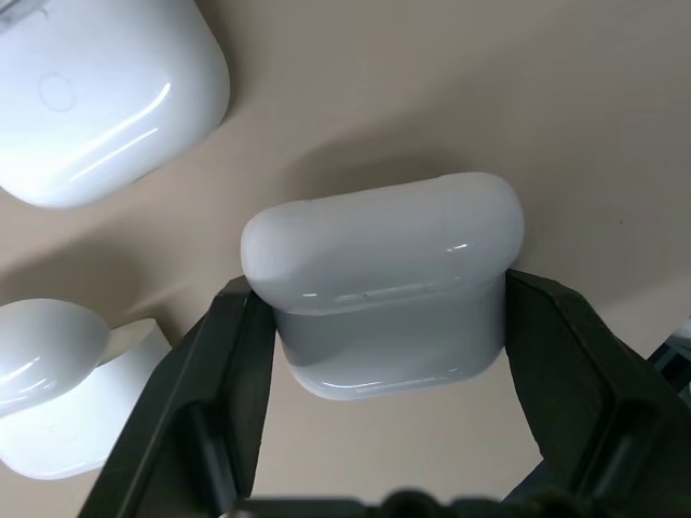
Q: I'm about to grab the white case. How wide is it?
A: about 4.7 centimeters
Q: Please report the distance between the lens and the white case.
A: about 7.7 centimeters
